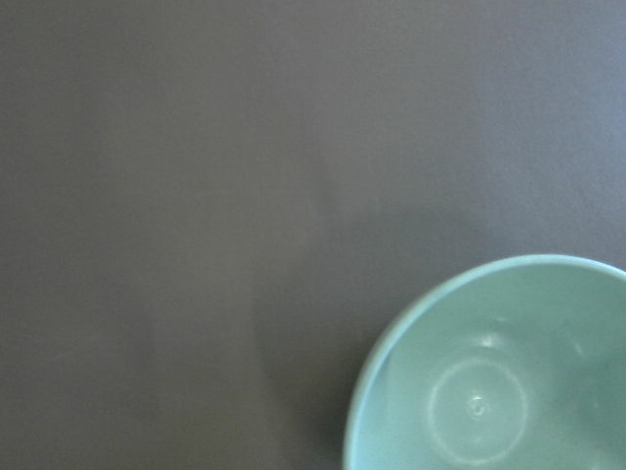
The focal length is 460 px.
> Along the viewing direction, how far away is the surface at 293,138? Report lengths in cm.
Somewhere near 19.6 cm.
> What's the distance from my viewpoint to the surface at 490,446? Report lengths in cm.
Estimated at 19.0 cm.
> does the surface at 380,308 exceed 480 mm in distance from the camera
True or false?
False
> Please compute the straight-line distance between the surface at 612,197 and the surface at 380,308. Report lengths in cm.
Best guess: 11.8 cm.
